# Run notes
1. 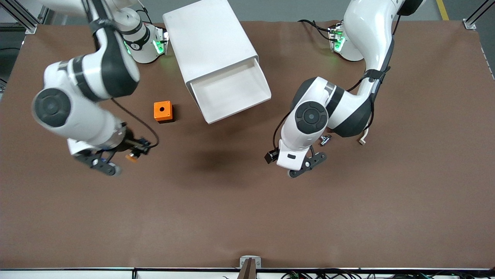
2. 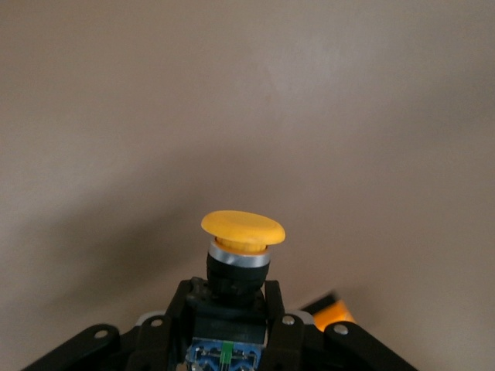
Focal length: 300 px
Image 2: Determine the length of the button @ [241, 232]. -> ~3.9 cm
